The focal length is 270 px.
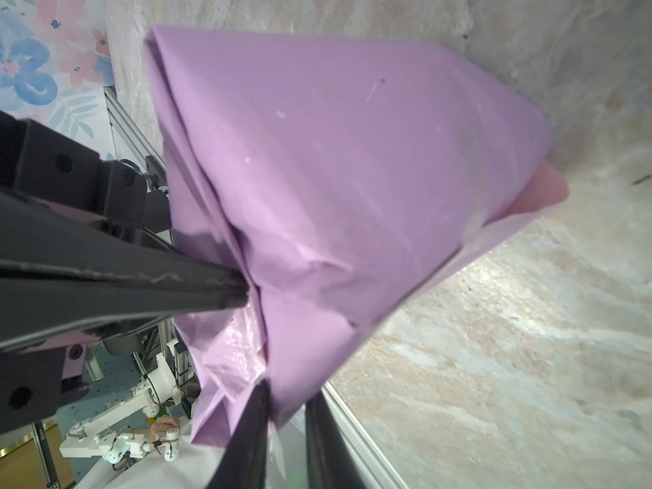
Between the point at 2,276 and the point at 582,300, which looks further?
the point at 582,300

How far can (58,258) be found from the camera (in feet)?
0.188

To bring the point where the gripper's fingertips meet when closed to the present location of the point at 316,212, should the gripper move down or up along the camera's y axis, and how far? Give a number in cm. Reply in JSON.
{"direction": "up", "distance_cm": 5.6}

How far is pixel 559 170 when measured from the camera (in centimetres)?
13.1

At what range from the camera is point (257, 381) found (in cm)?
8.6

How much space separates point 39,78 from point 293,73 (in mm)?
657

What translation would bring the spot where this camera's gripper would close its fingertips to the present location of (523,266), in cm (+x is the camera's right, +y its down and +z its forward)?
(11.1, -4.0, 5.9)

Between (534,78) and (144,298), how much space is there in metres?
0.163

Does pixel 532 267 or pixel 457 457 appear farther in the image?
pixel 457 457

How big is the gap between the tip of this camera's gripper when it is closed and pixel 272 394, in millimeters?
15

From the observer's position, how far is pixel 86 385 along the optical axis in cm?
10.8

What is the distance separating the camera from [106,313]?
0.058m

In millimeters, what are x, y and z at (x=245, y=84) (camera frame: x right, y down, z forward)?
(-18, -32, 58)

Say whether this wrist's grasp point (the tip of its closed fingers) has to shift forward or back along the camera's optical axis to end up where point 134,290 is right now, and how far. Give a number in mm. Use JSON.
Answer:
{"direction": "back", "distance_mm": 33}

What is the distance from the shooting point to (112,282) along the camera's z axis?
6.1 centimetres

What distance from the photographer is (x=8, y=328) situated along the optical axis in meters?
0.053

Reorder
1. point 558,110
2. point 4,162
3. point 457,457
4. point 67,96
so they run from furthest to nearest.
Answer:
point 67,96 → point 457,457 → point 558,110 → point 4,162

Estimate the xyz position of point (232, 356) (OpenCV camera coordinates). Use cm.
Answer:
(-3.3, 3.6, 9.2)

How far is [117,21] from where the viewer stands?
0.361 m

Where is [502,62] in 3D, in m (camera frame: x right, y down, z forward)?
(0.074, -0.074, 0.130)

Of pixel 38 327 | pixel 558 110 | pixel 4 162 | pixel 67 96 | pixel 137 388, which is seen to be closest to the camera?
pixel 38 327

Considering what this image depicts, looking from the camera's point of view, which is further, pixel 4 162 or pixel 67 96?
pixel 67 96

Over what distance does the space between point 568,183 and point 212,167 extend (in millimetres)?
146

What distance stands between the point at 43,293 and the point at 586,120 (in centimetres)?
18.6

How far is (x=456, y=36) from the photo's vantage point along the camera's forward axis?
136 mm

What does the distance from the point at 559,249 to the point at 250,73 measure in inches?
5.94
